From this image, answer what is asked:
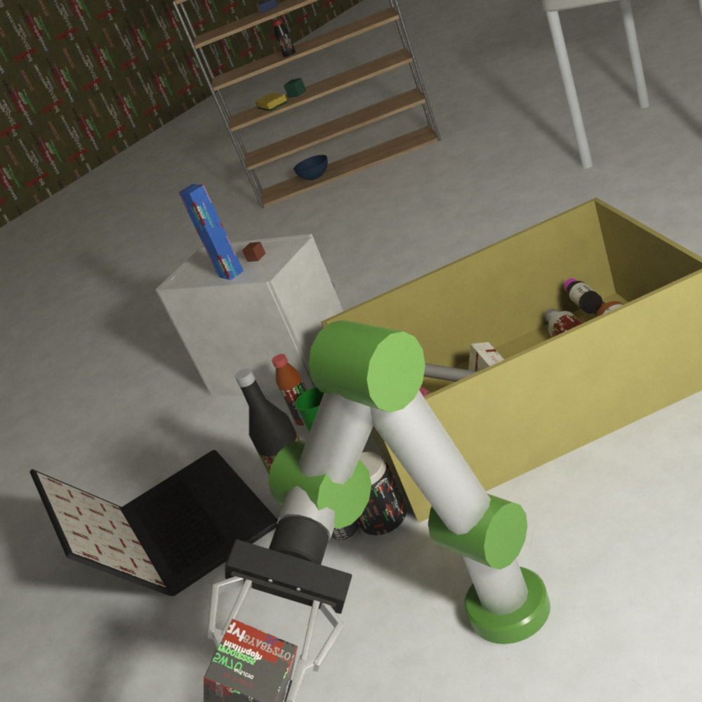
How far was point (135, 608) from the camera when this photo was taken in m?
1.60

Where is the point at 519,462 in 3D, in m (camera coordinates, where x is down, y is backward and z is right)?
(0.188, -1.529, 0.282)

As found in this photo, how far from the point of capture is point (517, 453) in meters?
1.52

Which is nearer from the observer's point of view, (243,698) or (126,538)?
(243,698)

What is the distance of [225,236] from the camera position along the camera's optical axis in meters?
1.88

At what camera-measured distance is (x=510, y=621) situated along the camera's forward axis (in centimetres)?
124.9

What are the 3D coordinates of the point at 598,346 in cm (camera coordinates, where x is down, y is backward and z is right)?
(-0.7, -146.7, 39.9)

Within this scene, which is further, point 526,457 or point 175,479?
point 175,479

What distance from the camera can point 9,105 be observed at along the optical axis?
409.4 cm

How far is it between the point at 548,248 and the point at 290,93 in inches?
58.95

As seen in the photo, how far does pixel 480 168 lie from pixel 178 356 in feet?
3.52

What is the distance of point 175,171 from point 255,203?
2.813 ft

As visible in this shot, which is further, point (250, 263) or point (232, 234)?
point (232, 234)

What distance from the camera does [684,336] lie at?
1502mm

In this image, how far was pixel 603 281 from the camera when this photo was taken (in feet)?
6.18

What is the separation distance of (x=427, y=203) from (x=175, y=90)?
8.357 ft

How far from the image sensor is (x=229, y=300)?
1.92 metres

